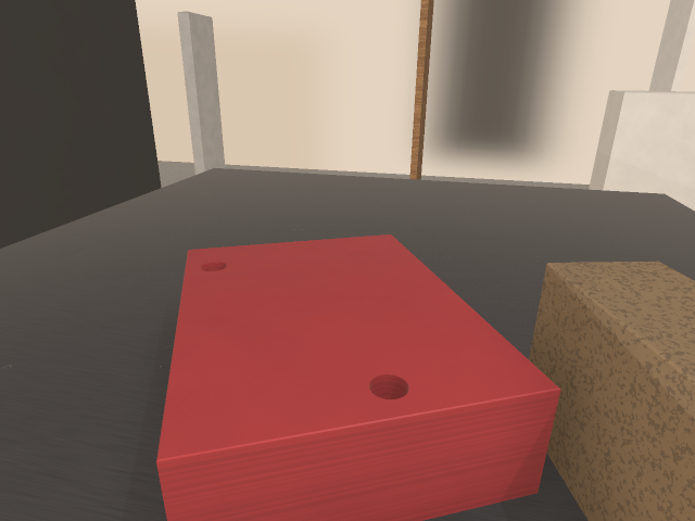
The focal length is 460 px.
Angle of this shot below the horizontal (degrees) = 22
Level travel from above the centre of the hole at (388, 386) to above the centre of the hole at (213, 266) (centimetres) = 15.7
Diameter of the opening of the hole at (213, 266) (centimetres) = 1.6
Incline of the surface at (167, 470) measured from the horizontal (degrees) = 90
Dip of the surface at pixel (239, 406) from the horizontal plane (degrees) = 0
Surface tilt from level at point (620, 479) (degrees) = 90
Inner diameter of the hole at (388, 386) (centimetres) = 1.6
